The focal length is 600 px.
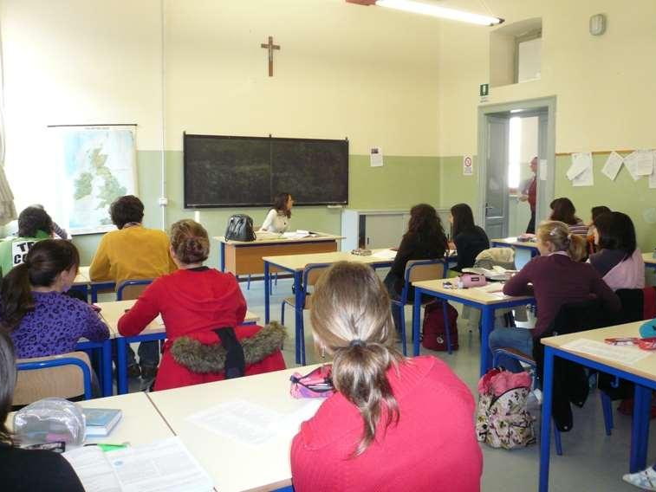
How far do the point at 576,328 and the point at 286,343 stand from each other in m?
2.80

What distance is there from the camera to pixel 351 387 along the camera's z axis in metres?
1.25

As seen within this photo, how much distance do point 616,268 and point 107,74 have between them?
19.1 feet

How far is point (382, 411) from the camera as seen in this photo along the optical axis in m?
1.22

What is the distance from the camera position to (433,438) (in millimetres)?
1236

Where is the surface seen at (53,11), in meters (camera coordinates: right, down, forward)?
(-3.05, -2.60, 6.66)

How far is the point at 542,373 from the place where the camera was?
3011 mm

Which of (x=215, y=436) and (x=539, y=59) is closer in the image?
(x=215, y=436)

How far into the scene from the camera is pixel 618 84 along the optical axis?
6669mm

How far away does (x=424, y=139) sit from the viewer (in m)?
9.27

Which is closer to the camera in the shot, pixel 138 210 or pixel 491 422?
pixel 491 422

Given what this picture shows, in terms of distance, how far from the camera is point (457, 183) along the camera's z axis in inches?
360

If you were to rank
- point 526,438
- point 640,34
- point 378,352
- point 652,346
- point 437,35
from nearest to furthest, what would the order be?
point 378,352 → point 652,346 → point 526,438 → point 640,34 → point 437,35

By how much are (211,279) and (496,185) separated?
680cm

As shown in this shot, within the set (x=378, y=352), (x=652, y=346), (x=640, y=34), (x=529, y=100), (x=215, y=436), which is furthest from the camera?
(x=529, y=100)

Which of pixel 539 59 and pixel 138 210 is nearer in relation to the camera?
pixel 138 210

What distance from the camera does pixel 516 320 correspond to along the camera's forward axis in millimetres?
5685

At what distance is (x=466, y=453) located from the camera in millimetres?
1292

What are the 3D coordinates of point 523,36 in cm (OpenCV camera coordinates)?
(272, -291, 827)

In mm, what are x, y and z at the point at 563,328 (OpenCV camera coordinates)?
(1164, 409, 2940)

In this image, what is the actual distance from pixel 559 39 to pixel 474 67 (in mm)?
1465

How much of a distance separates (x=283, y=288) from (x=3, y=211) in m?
3.25

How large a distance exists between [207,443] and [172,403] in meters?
0.37
